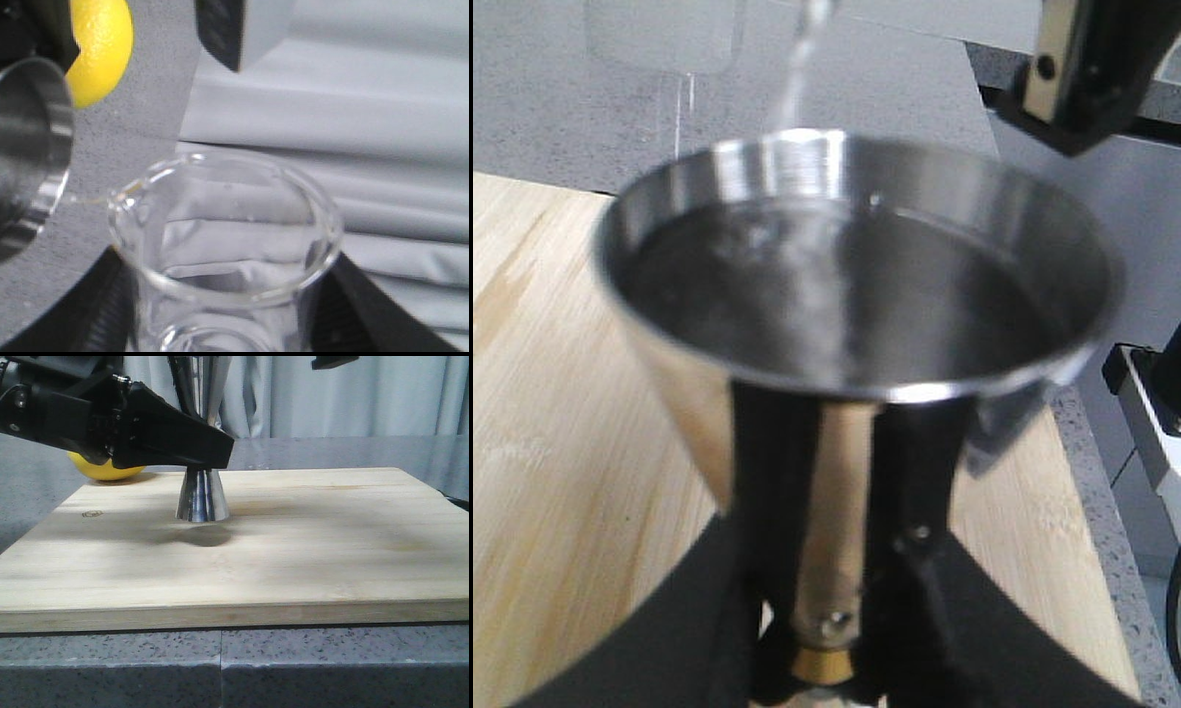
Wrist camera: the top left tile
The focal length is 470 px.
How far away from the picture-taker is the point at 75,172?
0.413 meters

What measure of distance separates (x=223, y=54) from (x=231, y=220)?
0.203 ft

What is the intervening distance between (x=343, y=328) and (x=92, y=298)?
0.048 m

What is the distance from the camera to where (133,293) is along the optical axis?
0.364 ft

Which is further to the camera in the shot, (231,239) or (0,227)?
(231,239)

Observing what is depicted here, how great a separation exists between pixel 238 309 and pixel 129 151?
16.45 inches

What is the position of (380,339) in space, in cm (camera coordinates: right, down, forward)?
(2.3, 2.6, 7.8)

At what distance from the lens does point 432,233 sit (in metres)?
0.581

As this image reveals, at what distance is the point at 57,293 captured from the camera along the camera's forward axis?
0.420 m

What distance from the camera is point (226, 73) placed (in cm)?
69.1

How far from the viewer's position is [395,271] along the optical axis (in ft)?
1.834

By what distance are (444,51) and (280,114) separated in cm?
25.7

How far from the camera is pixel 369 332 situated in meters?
0.080

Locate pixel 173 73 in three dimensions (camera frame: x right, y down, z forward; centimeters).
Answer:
(-7.9, -13.4, 60.4)

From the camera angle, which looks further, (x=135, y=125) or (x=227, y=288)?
(x=135, y=125)

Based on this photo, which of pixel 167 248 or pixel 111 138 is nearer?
pixel 167 248

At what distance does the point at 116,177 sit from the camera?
1.622 feet

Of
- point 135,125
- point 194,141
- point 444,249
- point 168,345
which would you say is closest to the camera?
point 168,345

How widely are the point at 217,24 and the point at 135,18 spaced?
1.215 feet

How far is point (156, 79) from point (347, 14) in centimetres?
31.6

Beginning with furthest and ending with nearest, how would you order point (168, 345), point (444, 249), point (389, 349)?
point (444, 249)
point (168, 345)
point (389, 349)

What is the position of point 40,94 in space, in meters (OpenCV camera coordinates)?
(-0.048, -0.020, 0.115)

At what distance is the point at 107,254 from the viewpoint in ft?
0.359
